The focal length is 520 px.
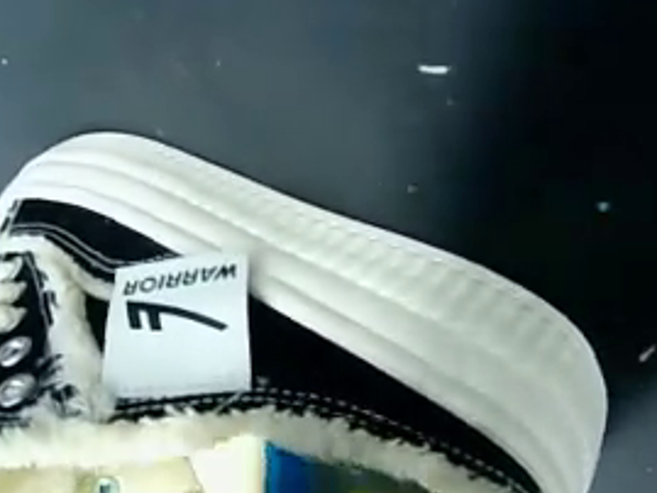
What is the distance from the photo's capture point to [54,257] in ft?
0.452

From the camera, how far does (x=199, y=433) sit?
0.312ft

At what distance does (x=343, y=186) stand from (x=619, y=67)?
0.075 metres

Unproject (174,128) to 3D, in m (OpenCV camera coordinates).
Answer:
(-0.049, -0.039, 0.158)

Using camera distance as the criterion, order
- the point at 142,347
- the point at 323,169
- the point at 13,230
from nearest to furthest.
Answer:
the point at 142,347 < the point at 323,169 < the point at 13,230

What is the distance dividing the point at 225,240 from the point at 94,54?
95 millimetres

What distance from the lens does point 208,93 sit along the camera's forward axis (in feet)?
0.462

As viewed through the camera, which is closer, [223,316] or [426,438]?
[426,438]

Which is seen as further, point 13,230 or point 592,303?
point 13,230

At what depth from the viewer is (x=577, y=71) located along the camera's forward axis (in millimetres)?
81

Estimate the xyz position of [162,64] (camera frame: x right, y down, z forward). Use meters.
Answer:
(-0.049, -0.057, 0.145)

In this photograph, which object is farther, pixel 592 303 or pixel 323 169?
pixel 323 169

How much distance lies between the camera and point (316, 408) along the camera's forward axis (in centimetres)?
9.7

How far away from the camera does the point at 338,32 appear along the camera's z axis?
106mm

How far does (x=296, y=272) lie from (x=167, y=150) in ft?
0.233

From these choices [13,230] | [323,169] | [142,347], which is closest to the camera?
[142,347]

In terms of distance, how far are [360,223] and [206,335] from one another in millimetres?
48

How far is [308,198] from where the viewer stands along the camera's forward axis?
0.141 m

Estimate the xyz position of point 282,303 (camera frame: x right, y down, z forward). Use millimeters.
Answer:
(-10, 13, 113)

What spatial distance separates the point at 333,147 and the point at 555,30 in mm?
63

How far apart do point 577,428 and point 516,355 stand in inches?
0.89

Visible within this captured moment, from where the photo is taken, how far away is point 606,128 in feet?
0.272

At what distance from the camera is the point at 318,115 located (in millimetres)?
123
